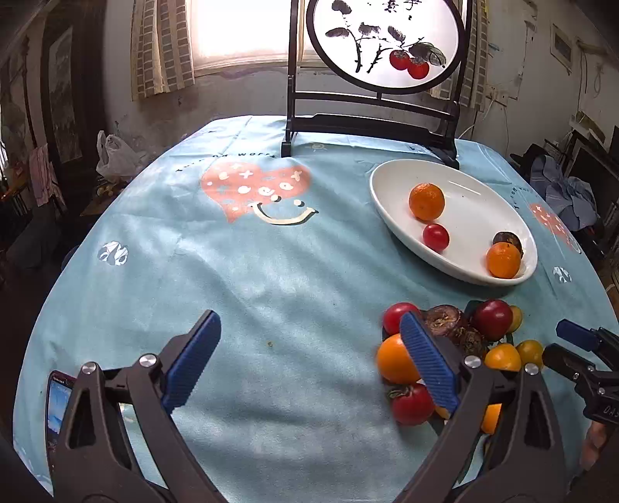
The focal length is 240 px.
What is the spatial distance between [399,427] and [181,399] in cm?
14.0

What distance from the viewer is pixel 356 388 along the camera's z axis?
14.3cm

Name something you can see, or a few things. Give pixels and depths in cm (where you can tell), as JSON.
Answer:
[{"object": "phone", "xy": [58, 410]}, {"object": "round painted screen", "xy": [387, 42]}, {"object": "light blue cloth", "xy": [270, 271], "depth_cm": 21.3}, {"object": "white oval plate", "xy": [387, 185], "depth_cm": 30.7}, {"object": "small red tomato", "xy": [436, 237], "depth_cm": 22.0}]

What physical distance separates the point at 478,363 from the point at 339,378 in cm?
10.7

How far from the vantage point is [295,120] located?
0.421 m

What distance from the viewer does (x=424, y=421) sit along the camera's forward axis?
11.2 centimetres

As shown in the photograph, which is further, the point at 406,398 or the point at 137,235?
the point at 137,235

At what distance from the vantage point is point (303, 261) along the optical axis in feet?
0.736

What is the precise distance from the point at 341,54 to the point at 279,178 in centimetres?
28.6

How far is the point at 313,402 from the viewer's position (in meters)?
0.135

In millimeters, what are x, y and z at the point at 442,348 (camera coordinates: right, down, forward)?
(53, 41, 78)

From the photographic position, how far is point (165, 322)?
166mm

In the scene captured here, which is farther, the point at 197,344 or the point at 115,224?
the point at 115,224

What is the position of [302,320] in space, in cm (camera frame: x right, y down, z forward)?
(-0.5, 5.9, 18.0)

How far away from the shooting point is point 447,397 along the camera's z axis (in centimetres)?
6.0

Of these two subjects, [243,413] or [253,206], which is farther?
[253,206]

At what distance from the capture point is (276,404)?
0.133 metres

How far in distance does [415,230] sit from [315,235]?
118 mm
